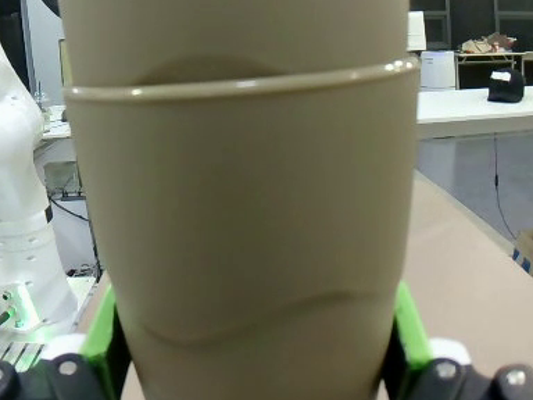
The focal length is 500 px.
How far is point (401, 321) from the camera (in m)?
0.117
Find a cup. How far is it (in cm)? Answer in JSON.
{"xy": [251, 199], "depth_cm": 8.5}
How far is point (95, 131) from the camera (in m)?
0.091
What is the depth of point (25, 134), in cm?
74.0
